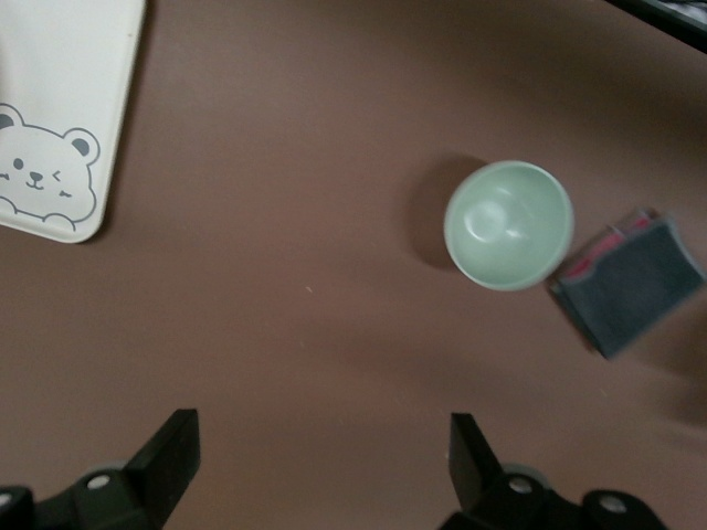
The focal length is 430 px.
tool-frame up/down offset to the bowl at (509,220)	3.0 inches up
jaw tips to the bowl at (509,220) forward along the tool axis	11.1 inches
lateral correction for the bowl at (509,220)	Right
